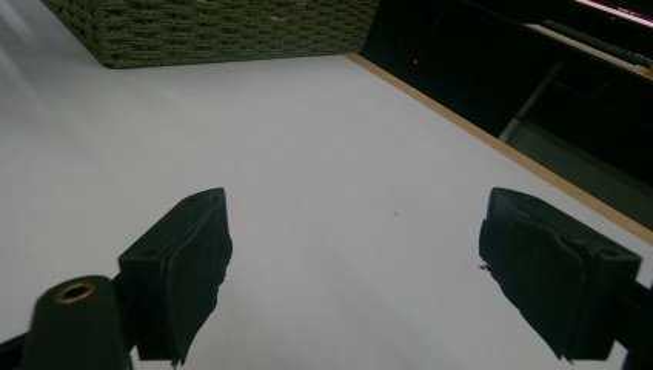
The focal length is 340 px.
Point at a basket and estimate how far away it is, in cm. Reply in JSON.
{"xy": [134, 33], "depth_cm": 28.6}
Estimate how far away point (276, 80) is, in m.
0.368
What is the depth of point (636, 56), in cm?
113.3
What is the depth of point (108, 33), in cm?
27.4
